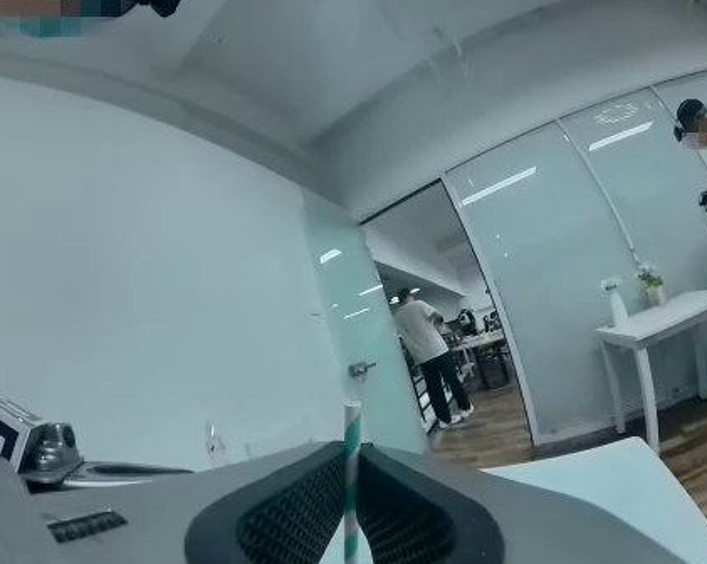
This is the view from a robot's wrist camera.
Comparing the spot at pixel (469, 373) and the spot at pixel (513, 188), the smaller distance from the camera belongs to the spot at pixel (513, 188).
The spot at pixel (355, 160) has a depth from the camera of 250 cm.
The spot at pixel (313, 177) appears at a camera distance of 253 cm.
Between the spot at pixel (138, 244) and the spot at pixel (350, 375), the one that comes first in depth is the spot at pixel (138, 244).
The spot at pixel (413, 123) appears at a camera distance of 218 cm.
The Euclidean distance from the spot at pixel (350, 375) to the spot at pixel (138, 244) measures 121 cm.
